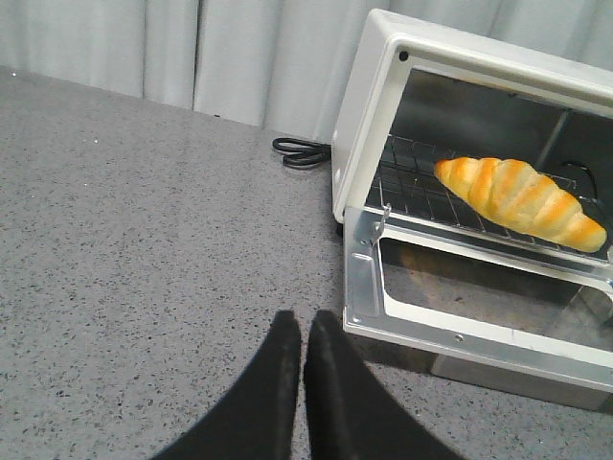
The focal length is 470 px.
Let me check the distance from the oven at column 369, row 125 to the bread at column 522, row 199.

0.14 metres

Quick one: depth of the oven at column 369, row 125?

0.41 metres

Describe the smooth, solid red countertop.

The countertop isn't solid red; it is gray with a speckled pattern.

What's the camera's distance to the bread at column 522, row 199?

0.40 metres

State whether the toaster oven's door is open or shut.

Open

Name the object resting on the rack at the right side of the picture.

A croissant-shaped bread

